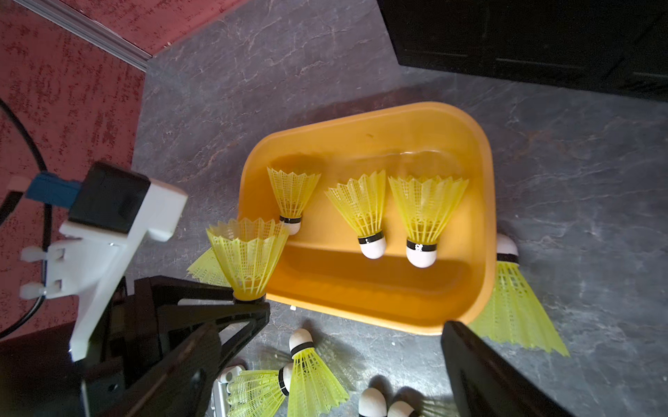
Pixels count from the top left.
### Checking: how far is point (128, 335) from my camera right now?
12.6 centimeters

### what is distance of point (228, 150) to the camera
39.9 centimeters

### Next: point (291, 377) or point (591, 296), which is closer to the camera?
Point (591, 296)

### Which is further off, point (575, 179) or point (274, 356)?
Point (274, 356)

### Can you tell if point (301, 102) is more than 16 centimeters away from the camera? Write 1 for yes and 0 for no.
1

